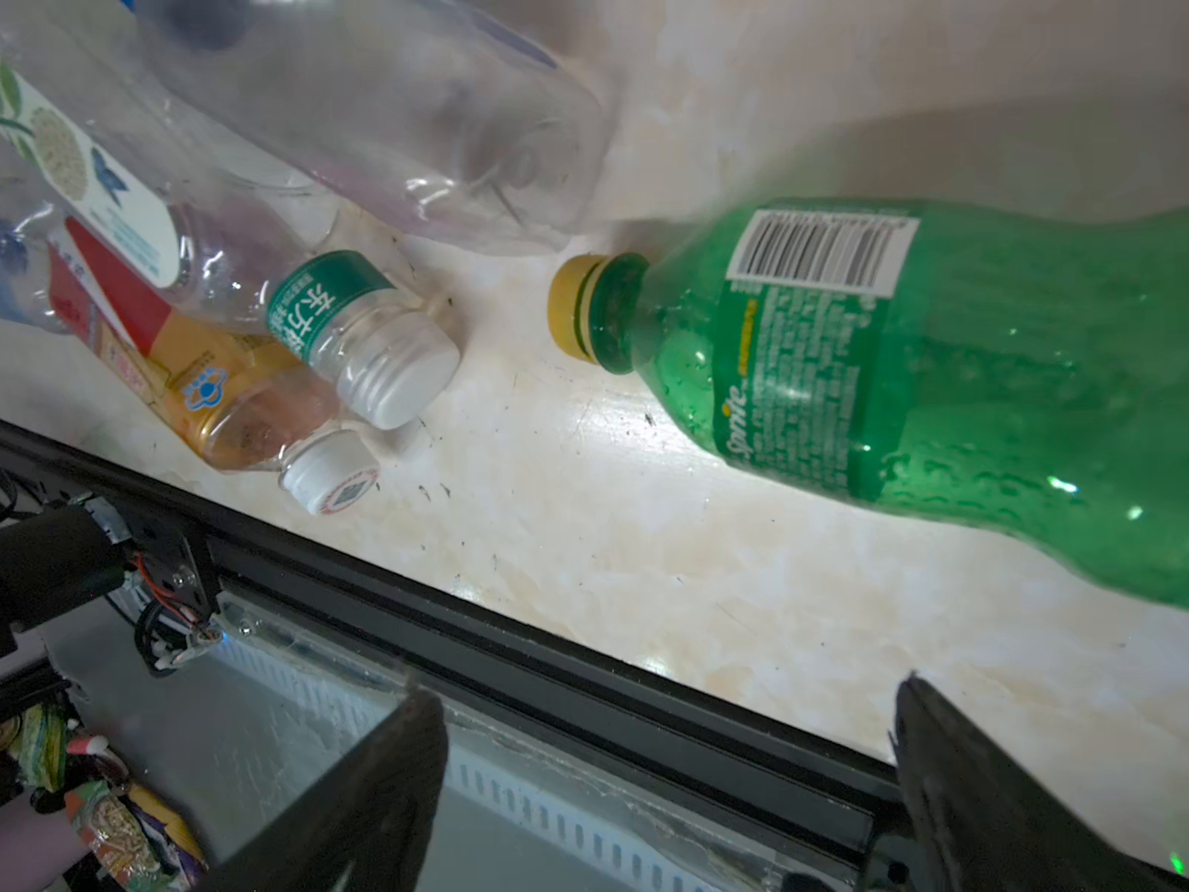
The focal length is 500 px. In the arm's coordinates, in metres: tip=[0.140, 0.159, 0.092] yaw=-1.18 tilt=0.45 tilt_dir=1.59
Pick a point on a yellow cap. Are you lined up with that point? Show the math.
Yellow cap: pixel (577, 276)
Going straight down, the gripper lands at: (765, 509)
Error right in the image ≈ -0.050 m
Error up in the image ≈ 0.071 m
Image right, in the arm's axes = (cos(yaw), sin(yaw)) = (cos(-1.18), sin(-1.18)) = (0.381, -0.925)
Image up, in the arm's axes = (-sin(yaw), cos(yaw)) = (0.925, 0.381)
Move = error right × image right + error up × image up = -0.050 × (0.381, -0.925) + 0.071 × (0.925, 0.381) = (0.047, 0.073) m
New position = tip + move = (0.140, 0.159) + (0.047, 0.073) = (0.187, 0.232) m
Length of the move = √(0.047² + 0.073²) = 0.087 m
Lined up (within 0.02 m)? 0.087 ≥ 0.02, so no
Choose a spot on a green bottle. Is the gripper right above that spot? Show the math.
Green bottle: pixel (1127, 395)
Going straight down, the gripper lands at: (765, 509)
Error right in the image ≈ 0.063 m
Error up in the image ≈ 0.058 m
Image right, in the arm's axes = (cos(yaw), sin(yaw)) = (cos(-1.18), sin(-1.18)) = (0.381, -0.925)
Image up, in the arm's axes = (-sin(yaw), cos(yaw)) = (0.925, 0.381)
Move = error right × image right + error up × image up = 0.063 × (0.381, -0.925) + 0.058 × (0.925, 0.381) = (0.078, -0.036) m
New position = tip + move = (0.140, 0.159) + (0.078, -0.036) = (0.218, 0.123) m
Length of the move = √(0.078² + (-0.036)²) = 0.086 m
Lined up (within 0.02 m)? 0.086 ≥ 0.02, so no
